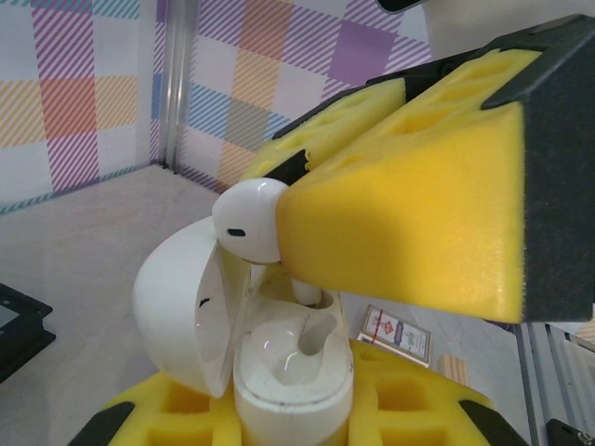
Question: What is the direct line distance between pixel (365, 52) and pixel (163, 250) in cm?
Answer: Best guess: 59.0 cm.

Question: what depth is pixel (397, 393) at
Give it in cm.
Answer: 6.8 cm or so.

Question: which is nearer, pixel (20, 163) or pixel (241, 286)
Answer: The closer one is pixel (241, 286).

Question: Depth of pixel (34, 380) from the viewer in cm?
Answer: About 32.2 cm.

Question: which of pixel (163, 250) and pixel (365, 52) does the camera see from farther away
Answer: Farther: pixel (365, 52)

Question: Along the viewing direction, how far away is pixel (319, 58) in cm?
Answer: Approximately 60.2 cm.

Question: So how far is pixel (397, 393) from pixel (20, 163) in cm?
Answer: Just about 62.4 cm.

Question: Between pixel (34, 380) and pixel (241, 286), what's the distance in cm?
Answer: Approximately 35.3 cm.

